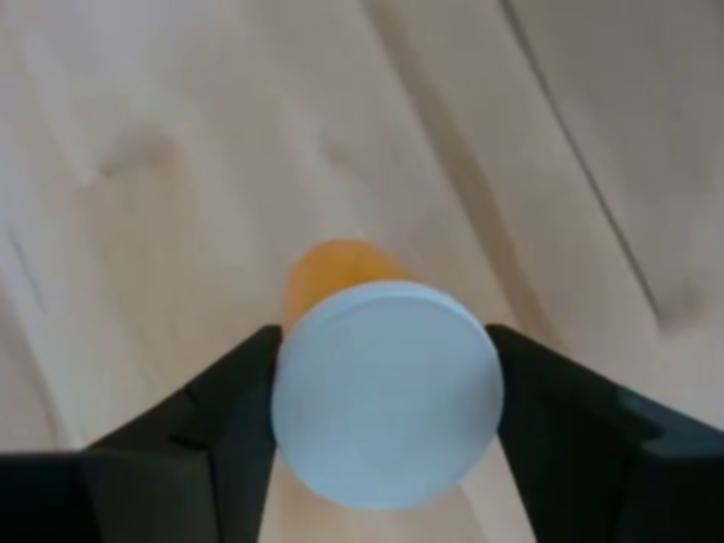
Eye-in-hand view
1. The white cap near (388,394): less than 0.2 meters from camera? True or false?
true
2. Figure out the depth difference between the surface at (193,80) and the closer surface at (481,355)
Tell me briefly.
It's 0.10 meters farther away.
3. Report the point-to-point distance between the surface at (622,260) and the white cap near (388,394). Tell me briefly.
Approximately 0.12 meters.
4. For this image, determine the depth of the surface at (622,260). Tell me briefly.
0.17 meters from the camera.
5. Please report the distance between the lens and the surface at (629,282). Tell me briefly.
About 0.17 meters.
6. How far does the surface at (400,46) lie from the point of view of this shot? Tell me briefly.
0.18 meters, roughly.
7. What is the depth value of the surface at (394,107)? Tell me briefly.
Looks like 0.18 meters.
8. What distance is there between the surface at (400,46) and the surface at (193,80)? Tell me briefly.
My estimate is 0.08 meters.
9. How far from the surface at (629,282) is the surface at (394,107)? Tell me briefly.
About 0.10 meters, straight-line.
